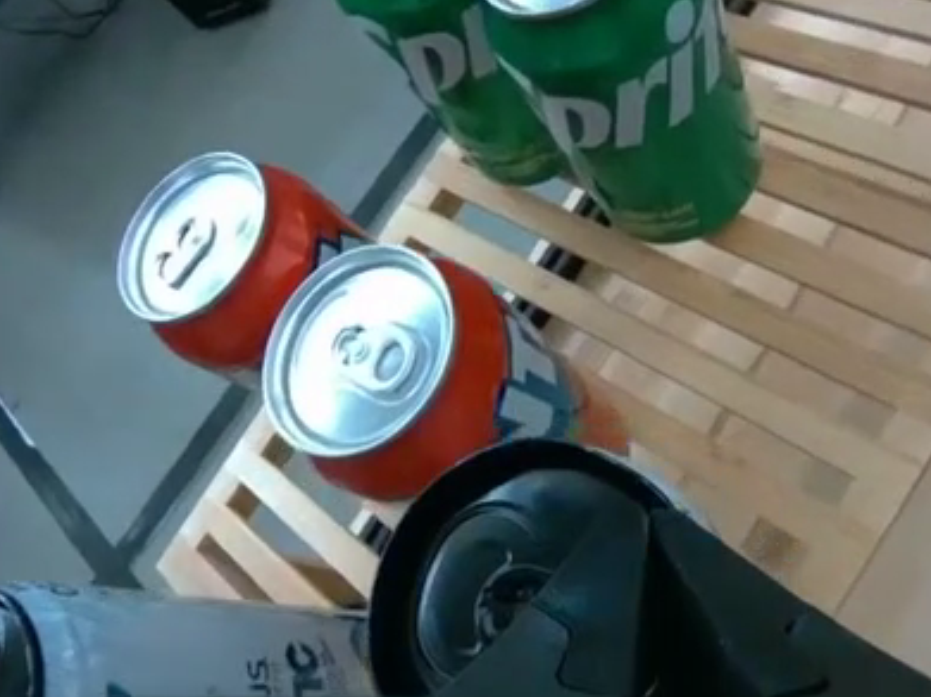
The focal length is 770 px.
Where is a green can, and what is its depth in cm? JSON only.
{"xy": [608, 39], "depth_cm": 19.8}
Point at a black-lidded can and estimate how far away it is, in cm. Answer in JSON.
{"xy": [15, 657], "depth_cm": 14.8}
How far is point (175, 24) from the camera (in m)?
2.239
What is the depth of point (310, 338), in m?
0.188
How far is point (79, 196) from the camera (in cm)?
216.4
